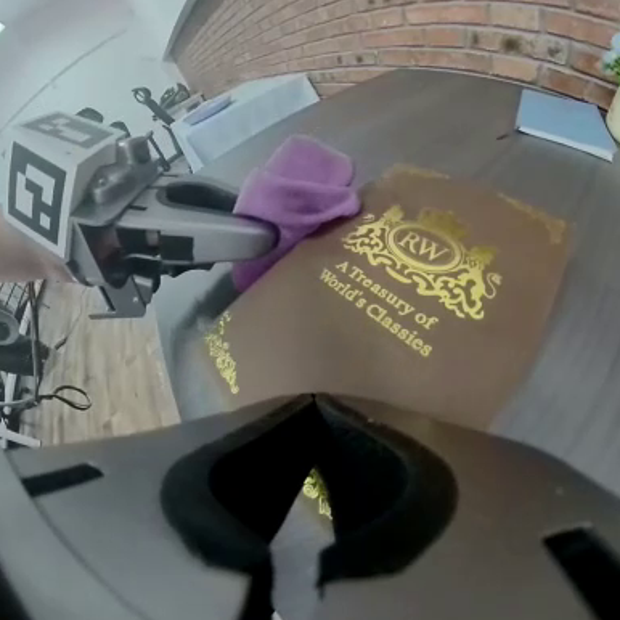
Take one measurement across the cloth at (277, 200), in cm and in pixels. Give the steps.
Real size ~ 5.7 cm
Opposite edges: (257, 171), (304, 240)
Apparent size = sqrt((304 - 257)**2 + (240 - 171)**2) = 83 px
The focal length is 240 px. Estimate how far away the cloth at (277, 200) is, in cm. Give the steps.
Depth = focal length * real size / apparent size = 240 * 5.7 / 83 = 16.5 cm
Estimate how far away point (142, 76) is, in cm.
229.6
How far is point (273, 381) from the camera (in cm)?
12.2
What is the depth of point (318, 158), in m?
0.158
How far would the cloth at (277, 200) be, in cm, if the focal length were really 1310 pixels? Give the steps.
Depth = focal length * real size / apparent size = 1310 * 5.7 / 83 = 90.0 cm
